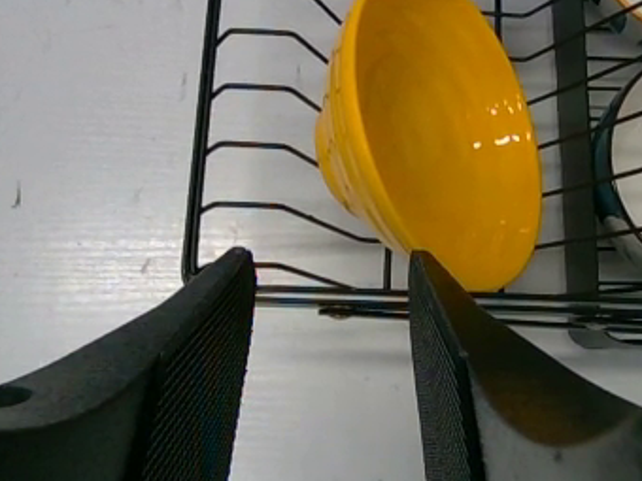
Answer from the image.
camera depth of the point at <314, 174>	40.4 cm
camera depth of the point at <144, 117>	41.1 cm
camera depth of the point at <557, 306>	26.8 cm
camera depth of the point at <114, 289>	39.6 cm
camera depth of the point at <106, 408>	7.3 cm
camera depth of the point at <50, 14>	42.2 cm
